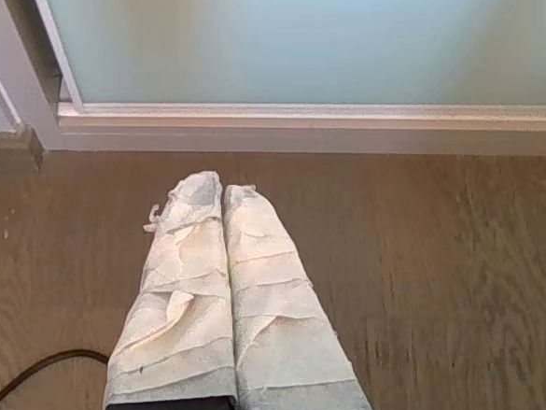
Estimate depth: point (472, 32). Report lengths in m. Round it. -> 0.69 meters.
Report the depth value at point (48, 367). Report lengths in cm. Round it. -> 68 centimeters.
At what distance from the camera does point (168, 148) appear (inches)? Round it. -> 33 inches.
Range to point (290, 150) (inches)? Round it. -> 34 inches.
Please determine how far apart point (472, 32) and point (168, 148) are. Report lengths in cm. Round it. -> 39 centimeters.
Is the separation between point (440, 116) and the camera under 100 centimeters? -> Yes.
